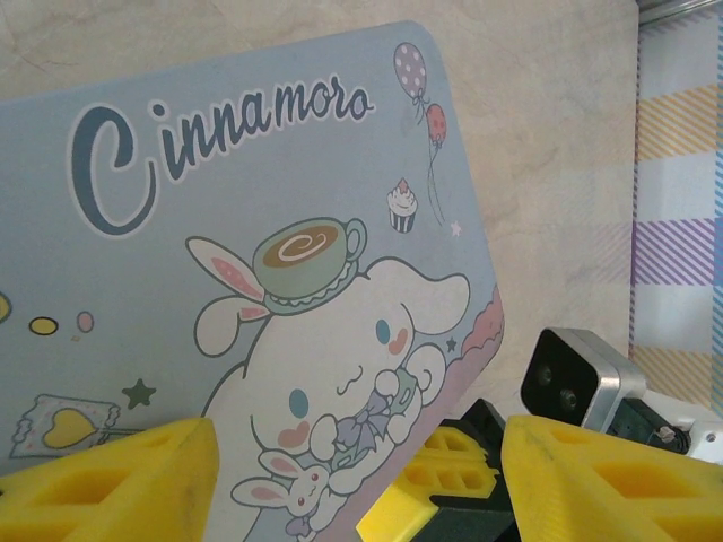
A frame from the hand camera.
1. Can you see whether the surface at (388, 25) or the tin @ (227, 226) is farther from the camera?
The surface at (388, 25) is deeper.
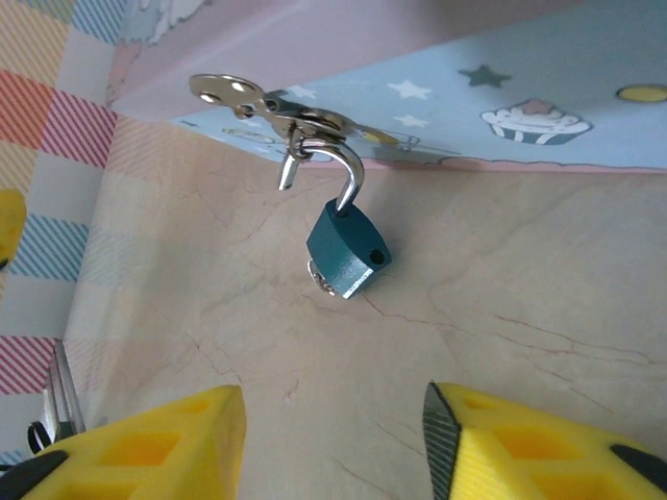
2. Can you see whether the surface at (510, 181) or the tin @ (500, 116) is farther from the camera?
The surface at (510, 181) is deeper.
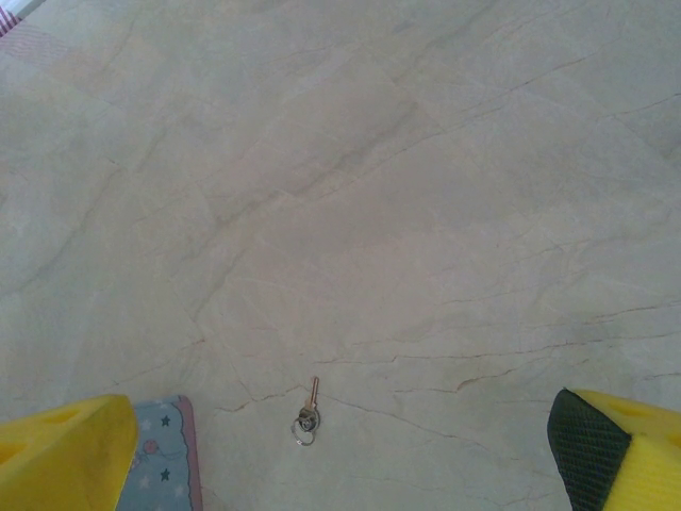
3. Can you see whether the surface at (125, 58) or the small key @ (309, 410) is farther from the camera?
The surface at (125, 58) is deeper.
